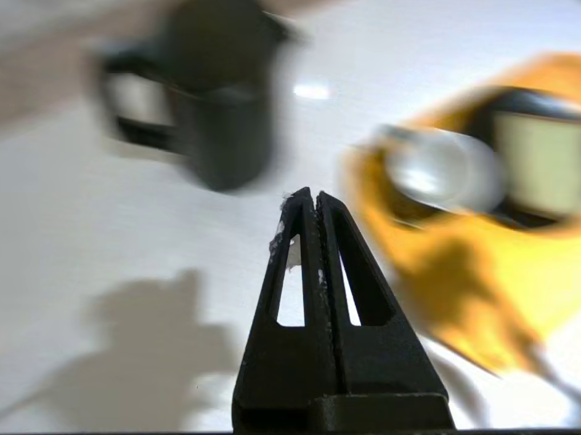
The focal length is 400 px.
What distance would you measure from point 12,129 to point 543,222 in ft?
2.41

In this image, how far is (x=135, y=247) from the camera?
0.48 m

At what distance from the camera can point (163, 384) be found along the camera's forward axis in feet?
1.43

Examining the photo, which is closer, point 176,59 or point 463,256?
point 176,59

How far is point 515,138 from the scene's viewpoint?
0.52 metres

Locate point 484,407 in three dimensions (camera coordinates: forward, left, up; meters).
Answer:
(0.436, -0.212, -0.207)

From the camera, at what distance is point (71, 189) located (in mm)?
507

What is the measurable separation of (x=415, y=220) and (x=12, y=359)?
499 millimetres

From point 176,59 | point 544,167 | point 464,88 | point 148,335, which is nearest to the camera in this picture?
point 176,59

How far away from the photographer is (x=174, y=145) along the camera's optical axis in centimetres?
46.9

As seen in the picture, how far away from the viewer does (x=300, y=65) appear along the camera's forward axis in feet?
1.90

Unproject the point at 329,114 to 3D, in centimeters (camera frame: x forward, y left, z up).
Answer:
(55.3, -5.4, 14.2)

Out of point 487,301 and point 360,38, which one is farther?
point 360,38

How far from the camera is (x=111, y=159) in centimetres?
52.4

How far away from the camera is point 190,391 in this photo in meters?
0.43

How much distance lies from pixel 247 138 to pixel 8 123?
16.52 inches

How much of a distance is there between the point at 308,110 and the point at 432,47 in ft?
0.70
